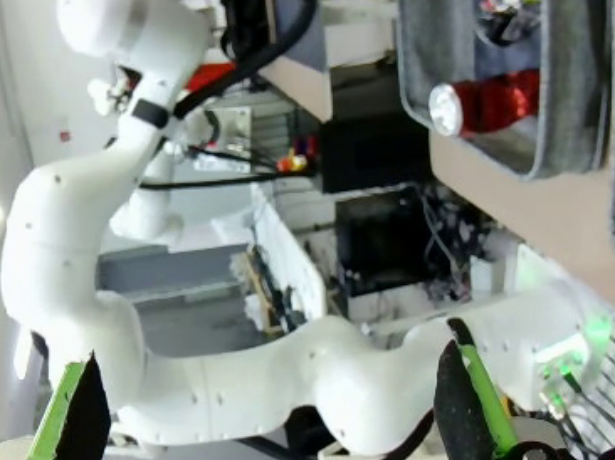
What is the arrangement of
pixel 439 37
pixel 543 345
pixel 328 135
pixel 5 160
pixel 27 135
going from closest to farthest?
1. pixel 439 37
2. pixel 543 345
3. pixel 328 135
4. pixel 5 160
5. pixel 27 135

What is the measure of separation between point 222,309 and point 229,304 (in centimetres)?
9.8

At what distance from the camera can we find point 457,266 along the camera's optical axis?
278.0 centimetres

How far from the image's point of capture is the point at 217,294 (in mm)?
5679

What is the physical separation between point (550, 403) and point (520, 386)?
0.053m

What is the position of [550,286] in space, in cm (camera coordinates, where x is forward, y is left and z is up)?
(86.3, -36.0, -8.4)

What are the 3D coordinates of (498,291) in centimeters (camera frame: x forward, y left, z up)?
(245.3, -78.8, -25.2)

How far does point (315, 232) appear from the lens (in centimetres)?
310.8

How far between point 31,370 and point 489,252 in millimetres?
3548

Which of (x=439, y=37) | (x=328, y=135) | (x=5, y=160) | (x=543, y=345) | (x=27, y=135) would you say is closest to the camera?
(x=439, y=37)

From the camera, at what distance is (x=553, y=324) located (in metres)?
0.818

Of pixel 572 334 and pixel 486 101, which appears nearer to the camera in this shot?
pixel 486 101

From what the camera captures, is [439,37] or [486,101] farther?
[439,37]

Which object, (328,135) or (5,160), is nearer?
(328,135)

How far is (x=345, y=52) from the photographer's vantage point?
2.790 m

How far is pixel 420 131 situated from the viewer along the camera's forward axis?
6.355 ft

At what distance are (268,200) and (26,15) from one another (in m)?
4.047

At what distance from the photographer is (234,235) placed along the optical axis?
2842 millimetres

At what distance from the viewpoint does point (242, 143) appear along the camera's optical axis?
211.9 centimetres

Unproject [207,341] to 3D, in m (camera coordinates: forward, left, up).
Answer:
(5.066, 0.823, -0.941)

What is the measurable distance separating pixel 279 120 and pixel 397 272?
1150 millimetres

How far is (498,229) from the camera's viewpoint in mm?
2415

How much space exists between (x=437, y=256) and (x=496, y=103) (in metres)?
2.451
